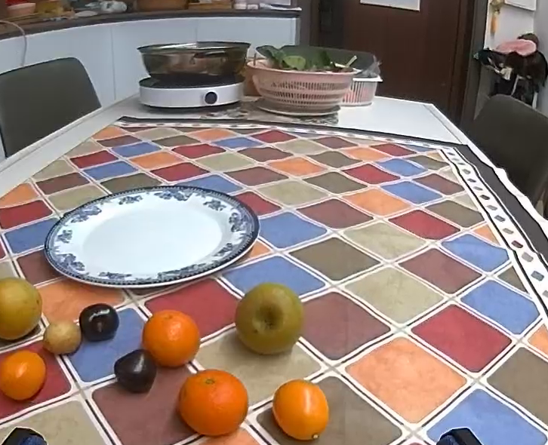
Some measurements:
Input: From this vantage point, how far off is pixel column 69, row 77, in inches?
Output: 45.6 inches
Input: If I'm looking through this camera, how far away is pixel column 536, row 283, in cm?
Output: 43.5 centimeters
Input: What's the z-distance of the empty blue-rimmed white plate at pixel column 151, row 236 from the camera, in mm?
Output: 473 millimeters
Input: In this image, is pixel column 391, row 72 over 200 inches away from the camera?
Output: no
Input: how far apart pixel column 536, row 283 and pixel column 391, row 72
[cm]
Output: 230.1 centimeters
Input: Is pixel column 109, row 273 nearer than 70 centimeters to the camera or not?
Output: yes
